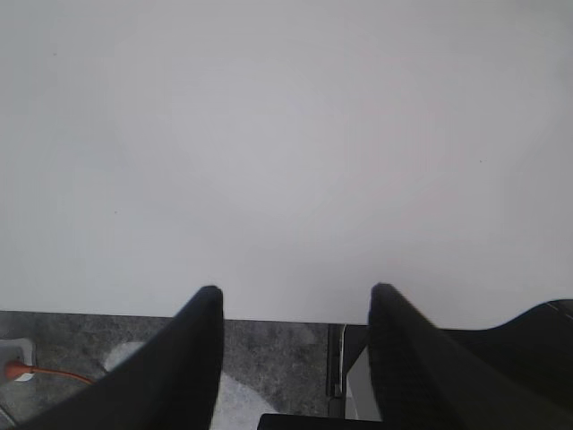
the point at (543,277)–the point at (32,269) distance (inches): 14.8
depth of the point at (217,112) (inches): 13.1
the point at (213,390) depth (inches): 4.2
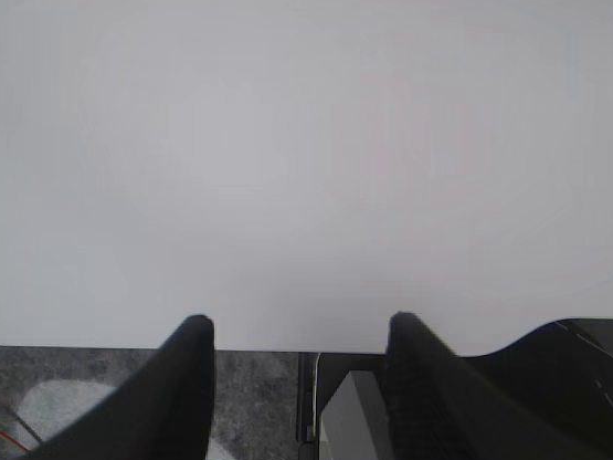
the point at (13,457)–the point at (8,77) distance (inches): 40.8
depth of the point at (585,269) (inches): 13.0
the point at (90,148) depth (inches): 12.6
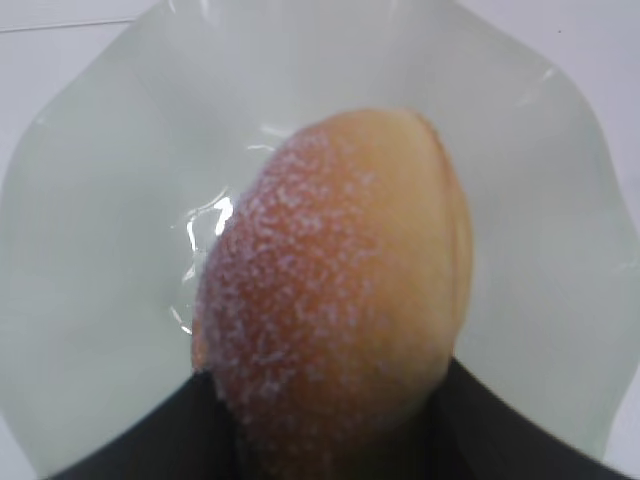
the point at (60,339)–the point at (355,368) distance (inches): 5.8
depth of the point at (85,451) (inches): 6.9
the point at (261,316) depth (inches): 3.2
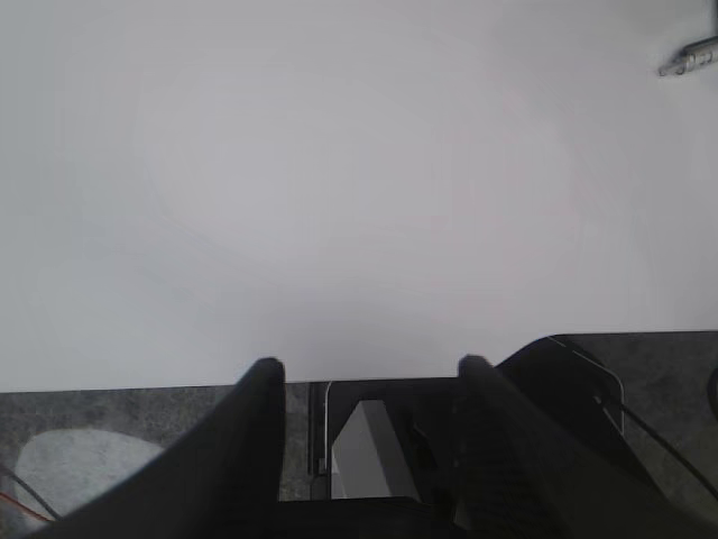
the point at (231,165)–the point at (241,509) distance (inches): 9.9
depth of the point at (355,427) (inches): 36.4
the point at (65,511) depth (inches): 41.8
